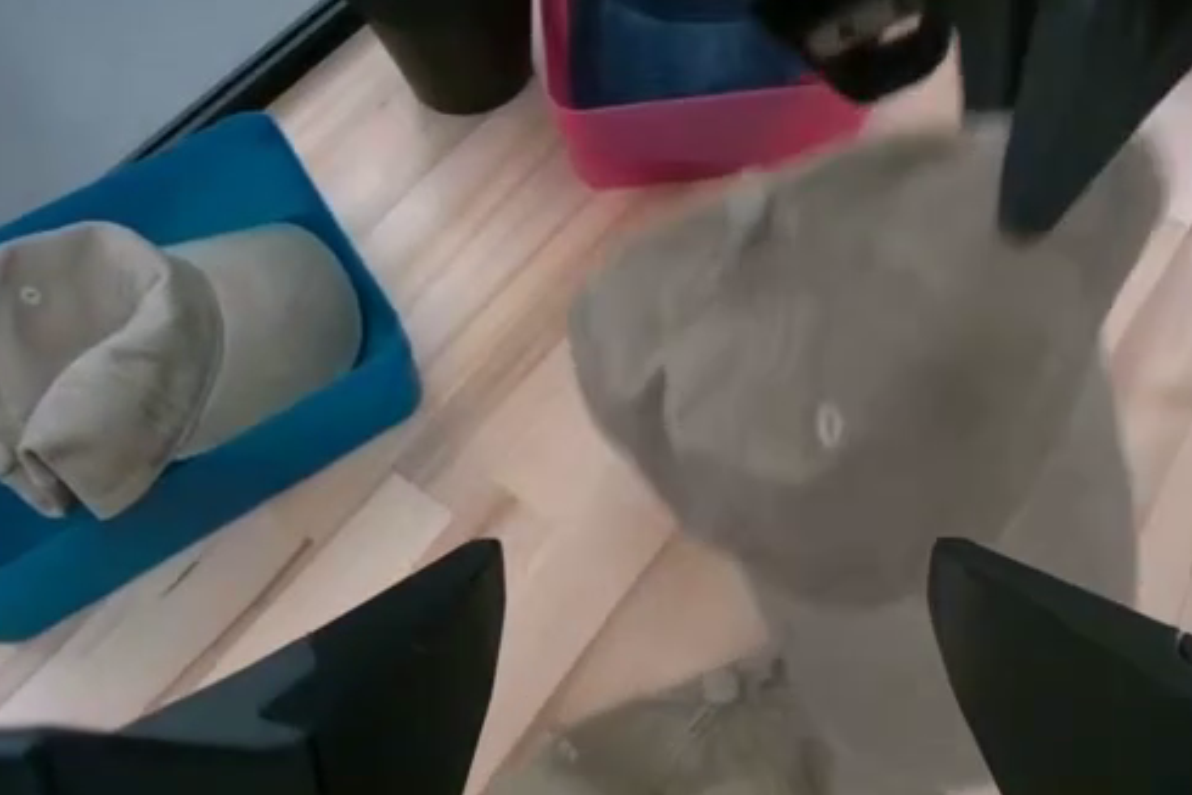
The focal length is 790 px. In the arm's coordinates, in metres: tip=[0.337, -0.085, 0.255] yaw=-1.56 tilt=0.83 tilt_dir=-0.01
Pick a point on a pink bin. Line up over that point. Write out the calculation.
Pink bin: pixel (689, 139)
Where the gripper would land: (665, 761)
Error right in the image ≈ 0.015 m
Error up in the image ≈ 0.321 m
Image right, in the arm's axes = (cos(yaw), sin(yaw)) = (cos(-1.56), sin(-1.56)) = (0.011, -1.000)
Image up, in the arm's axes = (-sin(yaw), cos(yaw)) = (1.000, 0.011)
Move = error right × image right + error up × image up = 0.015 × (0.011, -1.000) + 0.321 × (1.000, 0.011) = (0.321, -0.011) m
Goal = tip + move = (0.337, -0.085) + (0.321, -0.011) = (0.658, -0.096) m
Length of the move = √(0.321² + (-0.011)²) = 0.321 m
Lined up to begin with (within 0.02 m)? 0.321 ≥ 0.02, so no
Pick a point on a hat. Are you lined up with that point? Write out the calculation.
Hat: pixel (86, 351)
Where the gripper would land: (665, 761)
Error right in the image ≈ -0.242 m
Error up in the image ≈ 0.150 m
Image right, in the arm's axes = (cos(yaw), sin(yaw)) = (cos(-1.56), sin(-1.56)) = (0.011, -1.000)
Image up, in the arm's axes = (-sin(yaw), cos(yaw)) = (1.000, 0.011)
Move = error right × image right + error up × image up = -0.242 × (0.011, -1.000) + 0.150 × (1.000, 0.011) = (0.147, 0.244) m
Goal = tip + move = (0.337, -0.085) + (0.147, 0.244) = (0.484, 0.159) m
Length of the move = √(0.147² + 0.244²) = 0.285 m
Lined up (within 0.02 m)? 0.285 ≥ 0.02, so no
